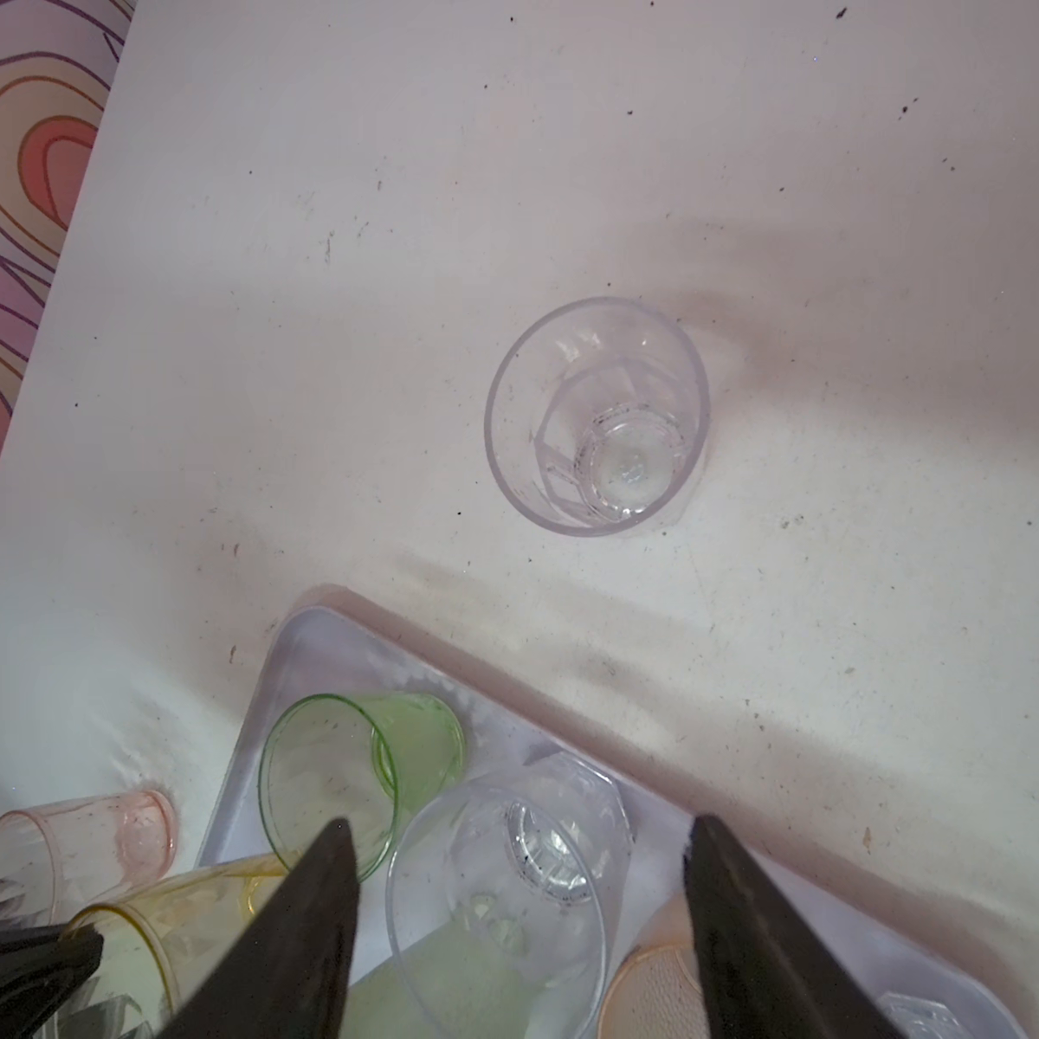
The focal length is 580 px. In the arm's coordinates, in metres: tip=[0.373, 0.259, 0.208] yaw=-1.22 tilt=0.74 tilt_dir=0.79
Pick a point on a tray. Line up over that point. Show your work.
Tray: pixel (329, 655)
Going straight down, the gripper lands at: (673, 716)
Offset right in the picture ~ -0.200 m
Offset up in the picture ~ 0.024 m
Picture right, in the arm's axes = (cos(yaw), sin(yaw)) = (cos(-1.22), sin(-1.22)) = (0.344, -0.939)
Picture up, in the arm's axes = (-sin(yaw), cos(yaw)) = (0.939, 0.344)
Move = offset right * picture right + offset up * picture up = -0.200 * (0.344, -0.939) + 0.024 * (0.939, 0.344) = (-0.046, 0.196) m
Target = tip + move = (0.373, 0.259) + (-0.046, 0.196) = (0.327, 0.455) m
Length of the move = sqrt((-0.046)**2 + 0.196**2) = 0.201 m
Lined up to begin with (within 0.02 m)? 0.201 >= 0.02, so no
